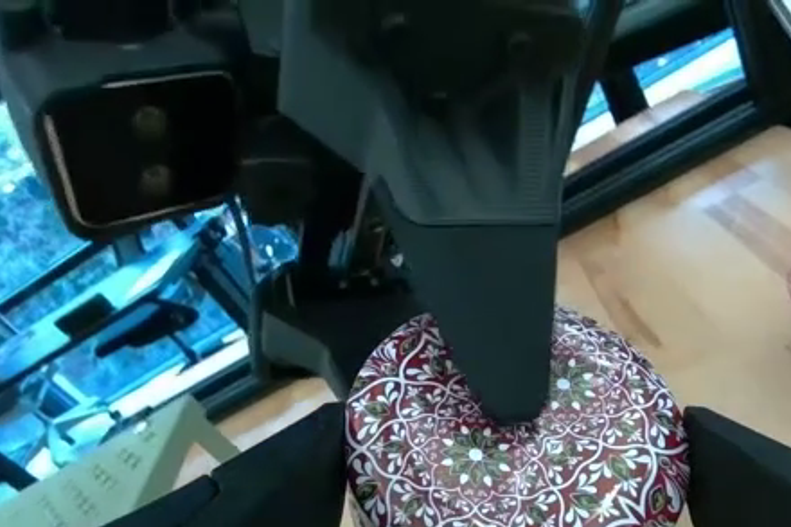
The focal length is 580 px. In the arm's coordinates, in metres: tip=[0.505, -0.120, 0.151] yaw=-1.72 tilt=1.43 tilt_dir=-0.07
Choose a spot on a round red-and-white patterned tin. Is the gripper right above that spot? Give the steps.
Round red-and-white patterned tin: pixel (516, 452)
Spot straight below the gripper: (512, 430)
Error right in the picture ≈ 0.003 m
Error up in the picture ≈ -0.013 m
Picture right, in the arm's axes = (cos(yaw), sin(yaw)) = (cos(-1.72), sin(-1.72)) = (-0.149, -0.989)
Picture up, in the arm's axes = (-sin(yaw), cos(yaw)) = (0.989, -0.149)
Move = error right × picture right + error up × picture up = 0.003 × (-0.149, -0.989) + (-0.013) × (0.989, -0.149) = (-0.013, -0.001) m
Goal = tip + move = (0.505, -0.120) + (-0.013, -0.001) = (0.492, -0.121) m
Length of the move = √((-0.013)² + (-0.001)²) = 0.013 m
Lined up (within 0.02 m)? 0.013 < 0.02, so yes
